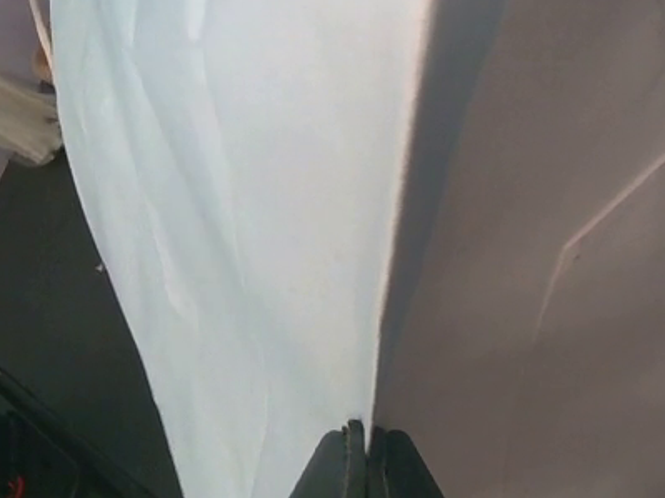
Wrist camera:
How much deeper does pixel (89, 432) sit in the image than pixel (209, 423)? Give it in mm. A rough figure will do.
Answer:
It's 251mm farther away.
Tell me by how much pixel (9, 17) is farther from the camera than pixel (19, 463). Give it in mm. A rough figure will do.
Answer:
The gap is 217mm.
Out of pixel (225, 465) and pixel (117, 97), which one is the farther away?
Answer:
Pixel (117, 97) sits farther back.
